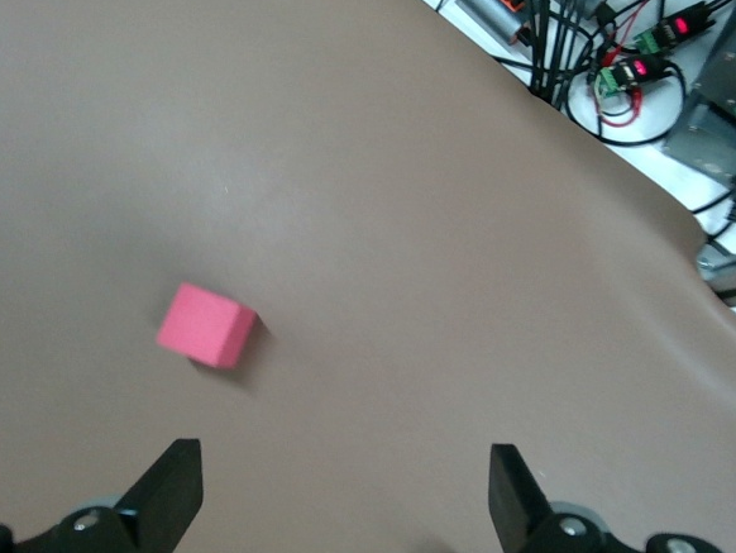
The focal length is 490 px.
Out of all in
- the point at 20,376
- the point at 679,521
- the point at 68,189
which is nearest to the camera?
the point at 679,521

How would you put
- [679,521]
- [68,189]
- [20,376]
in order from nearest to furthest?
1. [679,521]
2. [20,376]
3. [68,189]

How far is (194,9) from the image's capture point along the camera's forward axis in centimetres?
57.3

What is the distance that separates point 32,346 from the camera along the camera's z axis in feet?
1.639

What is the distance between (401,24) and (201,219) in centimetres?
31.4

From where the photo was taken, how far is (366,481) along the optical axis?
464 millimetres

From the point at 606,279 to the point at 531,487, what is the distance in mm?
426

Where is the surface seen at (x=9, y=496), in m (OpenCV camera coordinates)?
(-0.345, 0.212, 0.471)

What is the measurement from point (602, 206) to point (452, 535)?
361 mm

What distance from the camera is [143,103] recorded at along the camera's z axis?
55.1 centimetres

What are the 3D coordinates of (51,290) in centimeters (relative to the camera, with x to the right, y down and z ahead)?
(-32.9, 1.5, 51.1)

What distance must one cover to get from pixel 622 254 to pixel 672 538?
0.451m

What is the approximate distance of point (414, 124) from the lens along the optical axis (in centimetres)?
53.5

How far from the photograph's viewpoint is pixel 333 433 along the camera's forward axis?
1.553ft

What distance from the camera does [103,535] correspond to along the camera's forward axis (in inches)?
3.90

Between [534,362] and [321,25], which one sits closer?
[534,362]

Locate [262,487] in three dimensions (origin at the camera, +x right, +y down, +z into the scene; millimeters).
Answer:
(-101, 202, 465)

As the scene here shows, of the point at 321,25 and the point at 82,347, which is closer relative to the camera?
the point at 82,347

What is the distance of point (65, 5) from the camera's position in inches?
22.80

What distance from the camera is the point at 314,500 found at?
1.514ft

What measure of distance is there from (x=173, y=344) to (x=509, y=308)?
32.1 centimetres

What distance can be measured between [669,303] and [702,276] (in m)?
0.042

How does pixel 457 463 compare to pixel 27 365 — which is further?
pixel 27 365
